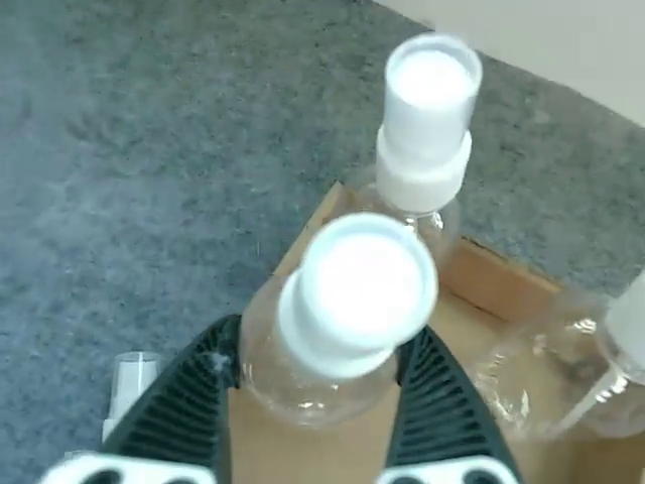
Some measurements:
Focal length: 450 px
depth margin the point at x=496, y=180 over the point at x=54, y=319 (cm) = 6
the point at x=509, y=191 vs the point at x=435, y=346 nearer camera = point at x=435, y=346
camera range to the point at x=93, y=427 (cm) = 18
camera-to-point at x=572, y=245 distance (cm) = 25
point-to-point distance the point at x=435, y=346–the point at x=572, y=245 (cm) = 18
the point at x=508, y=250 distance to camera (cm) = 24
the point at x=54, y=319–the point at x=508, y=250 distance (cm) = 22
